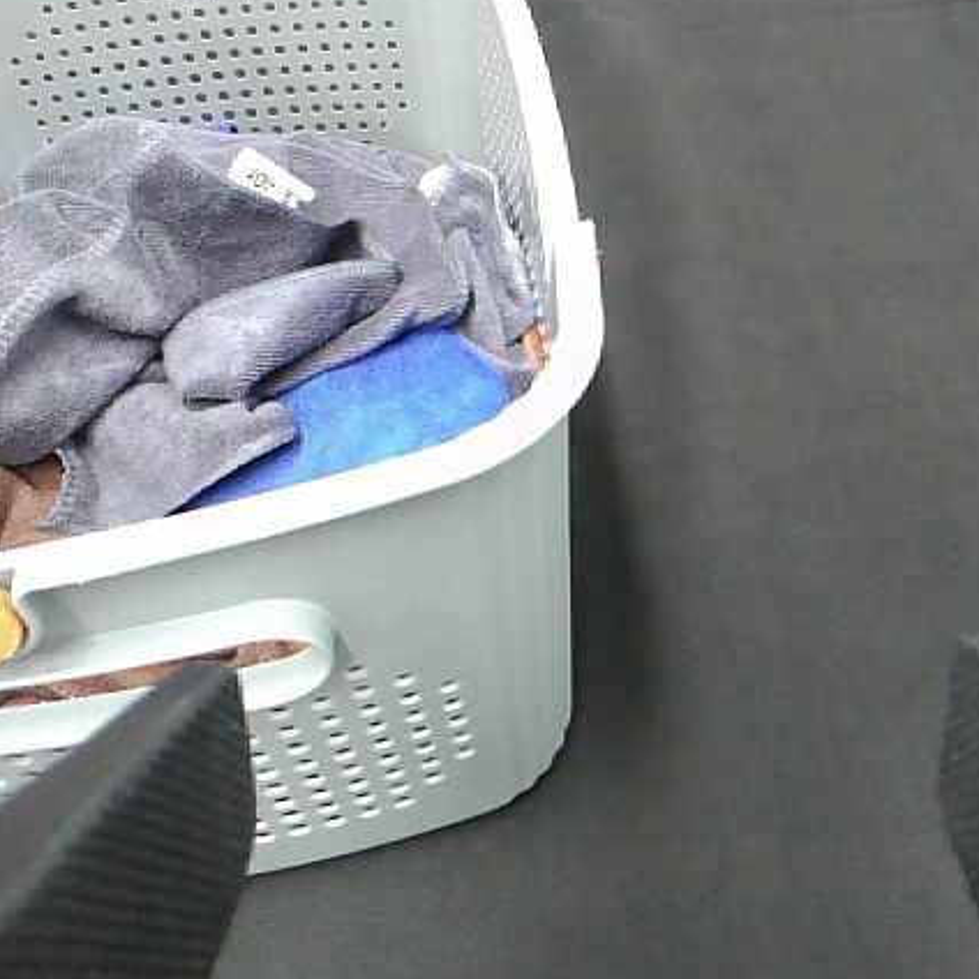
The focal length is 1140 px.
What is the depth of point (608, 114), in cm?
63.1
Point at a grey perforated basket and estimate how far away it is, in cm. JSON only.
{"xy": [416, 569], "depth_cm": 24.6}
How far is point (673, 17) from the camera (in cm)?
70.0
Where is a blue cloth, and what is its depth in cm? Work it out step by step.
Location: (416, 391)
Edges: (219, 481), (488, 359)
Apparent span = √((488 - 219)² + (481 - 359)²) = 295 px
True span ≈ 10.5 cm
Depth = focal length · true span / apparent span = 1140 · 10.5 / 295 = 40.6 cm
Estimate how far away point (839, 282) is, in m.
0.534
